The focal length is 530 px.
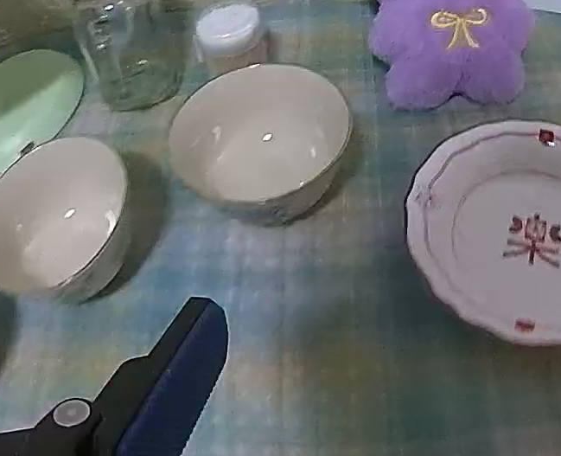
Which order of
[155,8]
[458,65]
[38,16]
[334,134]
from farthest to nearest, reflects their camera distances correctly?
[38,16]
[155,8]
[458,65]
[334,134]

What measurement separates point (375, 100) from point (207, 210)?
0.167 metres

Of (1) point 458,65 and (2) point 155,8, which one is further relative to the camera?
(2) point 155,8

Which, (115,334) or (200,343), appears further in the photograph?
(115,334)

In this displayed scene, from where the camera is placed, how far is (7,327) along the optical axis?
0.370 m

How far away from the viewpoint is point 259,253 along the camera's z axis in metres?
0.368

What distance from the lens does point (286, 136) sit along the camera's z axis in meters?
0.381

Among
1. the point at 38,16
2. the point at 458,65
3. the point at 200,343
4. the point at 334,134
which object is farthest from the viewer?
the point at 38,16

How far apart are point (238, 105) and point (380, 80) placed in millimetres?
141

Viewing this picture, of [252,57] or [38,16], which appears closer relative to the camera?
[252,57]

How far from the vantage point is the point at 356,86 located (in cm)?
44.4

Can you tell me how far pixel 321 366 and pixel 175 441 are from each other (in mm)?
230

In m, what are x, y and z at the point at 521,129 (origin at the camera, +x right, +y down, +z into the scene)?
(0.173, -0.070, 0.349)

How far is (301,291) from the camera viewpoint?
1.140 ft

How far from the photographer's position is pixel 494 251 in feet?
1.086

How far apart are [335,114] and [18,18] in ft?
1.477

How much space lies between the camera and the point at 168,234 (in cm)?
39.2

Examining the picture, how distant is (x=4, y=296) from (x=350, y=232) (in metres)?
0.280

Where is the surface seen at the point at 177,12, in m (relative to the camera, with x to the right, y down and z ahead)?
(-0.119, -0.224, 0.534)

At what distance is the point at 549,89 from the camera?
15.98 inches

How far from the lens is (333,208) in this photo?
378 millimetres

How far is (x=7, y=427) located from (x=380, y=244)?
11.84 inches

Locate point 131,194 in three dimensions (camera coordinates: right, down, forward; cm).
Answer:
(-12.2, -2.4, 42.0)
